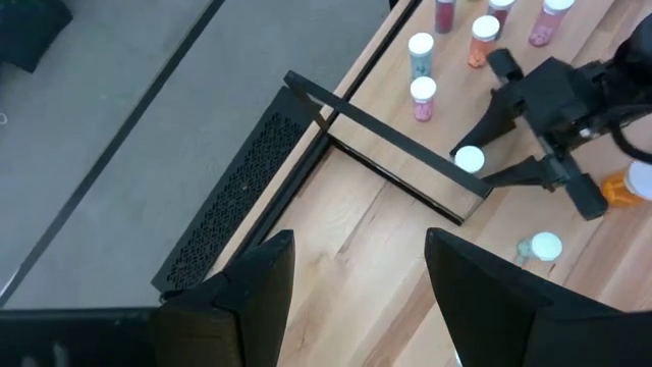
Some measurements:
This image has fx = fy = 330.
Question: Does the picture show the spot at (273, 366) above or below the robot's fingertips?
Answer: below

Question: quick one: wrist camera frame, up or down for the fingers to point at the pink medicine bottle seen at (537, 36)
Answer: up

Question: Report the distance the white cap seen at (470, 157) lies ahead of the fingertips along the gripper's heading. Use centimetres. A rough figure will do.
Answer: 21

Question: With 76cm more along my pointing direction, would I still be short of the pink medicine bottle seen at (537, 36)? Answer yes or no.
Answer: no

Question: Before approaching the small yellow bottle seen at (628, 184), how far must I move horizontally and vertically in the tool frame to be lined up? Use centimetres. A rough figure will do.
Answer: 28 right, then 5 down

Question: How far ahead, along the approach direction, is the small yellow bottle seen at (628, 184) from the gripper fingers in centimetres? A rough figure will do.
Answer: 20

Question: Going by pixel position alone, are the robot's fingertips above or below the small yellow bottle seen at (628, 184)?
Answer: below

